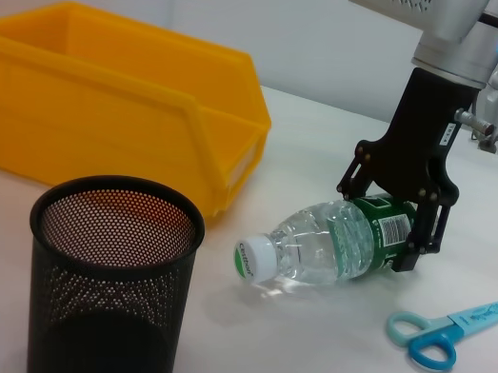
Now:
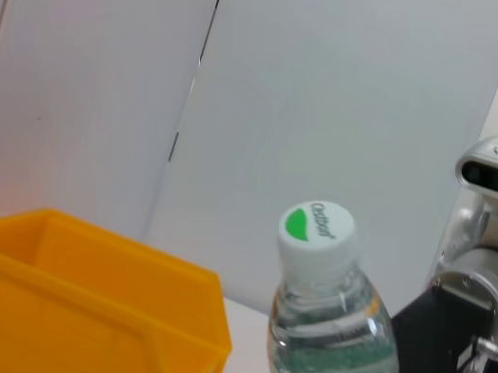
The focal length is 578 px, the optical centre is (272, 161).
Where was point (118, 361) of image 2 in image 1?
[165, 138]
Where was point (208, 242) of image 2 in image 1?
[234, 29]
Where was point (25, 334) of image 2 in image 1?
[72, 121]
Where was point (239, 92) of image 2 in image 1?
out of view
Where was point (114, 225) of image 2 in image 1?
[137, 17]
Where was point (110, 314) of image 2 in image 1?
[151, 94]
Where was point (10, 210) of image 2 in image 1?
[30, 3]
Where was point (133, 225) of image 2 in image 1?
[156, 18]
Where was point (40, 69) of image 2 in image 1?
out of view
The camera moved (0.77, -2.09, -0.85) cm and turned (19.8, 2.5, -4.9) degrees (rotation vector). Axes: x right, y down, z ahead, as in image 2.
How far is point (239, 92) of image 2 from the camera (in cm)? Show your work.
Match in image 1: out of view, so can't triangulate
Depth by eye: about 79.9 cm
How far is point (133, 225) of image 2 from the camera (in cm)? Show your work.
Match in image 1: (156, 18)
Lens distortion: small
Without the rotation = (156, 18) rotated by (-19.8, -2.5, 4.9) degrees = (137, 210)
Parallax in y = 210 - 225 = -15 px
Pixels from centre = 210 - 161 = 49 px
Depth = (focal length * move down - pixels from centre * move ahead) / parallax = (578 * (-2.09) - 49 * (-0.85)) / (-15) = (-1208.02 - (-41.65)) / (-15) = -1166.37 / (-15) = 77.8 cm
